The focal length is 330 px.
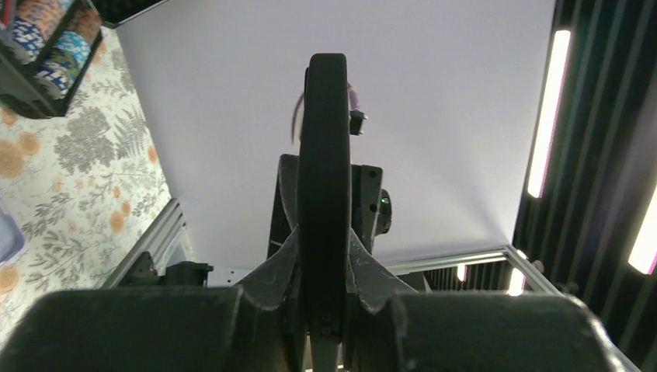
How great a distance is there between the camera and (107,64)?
633mm

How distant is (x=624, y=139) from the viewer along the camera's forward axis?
1853 mm

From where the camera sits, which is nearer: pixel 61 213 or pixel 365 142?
pixel 61 213

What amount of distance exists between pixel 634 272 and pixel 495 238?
158.2cm

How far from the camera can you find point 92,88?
579 millimetres

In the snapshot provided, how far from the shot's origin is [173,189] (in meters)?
0.857

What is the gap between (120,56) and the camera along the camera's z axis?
2.237 ft

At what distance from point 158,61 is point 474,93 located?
729 millimetres

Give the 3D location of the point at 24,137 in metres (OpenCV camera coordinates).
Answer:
(-0.392, -0.063, 0.429)

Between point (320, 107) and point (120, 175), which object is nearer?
point (320, 107)

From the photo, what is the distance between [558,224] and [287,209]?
2.843 meters

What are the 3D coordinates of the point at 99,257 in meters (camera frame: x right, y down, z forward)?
(-0.374, 0.116, 0.539)

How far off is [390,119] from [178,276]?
0.573 m

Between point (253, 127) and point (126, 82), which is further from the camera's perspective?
point (253, 127)

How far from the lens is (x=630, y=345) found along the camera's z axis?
1929 millimetres

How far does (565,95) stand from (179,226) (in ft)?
8.308

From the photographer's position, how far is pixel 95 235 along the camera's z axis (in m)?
0.535

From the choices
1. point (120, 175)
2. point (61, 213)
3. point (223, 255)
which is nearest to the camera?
point (61, 213)

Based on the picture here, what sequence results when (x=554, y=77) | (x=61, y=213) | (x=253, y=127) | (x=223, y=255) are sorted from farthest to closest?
(x=554, y=77), (x=223, y=255), (x=253, y=127), (x=61, y=213)

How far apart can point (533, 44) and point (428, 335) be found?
3.023ft

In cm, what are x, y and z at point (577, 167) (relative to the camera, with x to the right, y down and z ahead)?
(167.7, -12.6, 222.0)

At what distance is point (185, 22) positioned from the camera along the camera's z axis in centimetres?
70.5

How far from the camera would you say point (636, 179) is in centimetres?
180.9
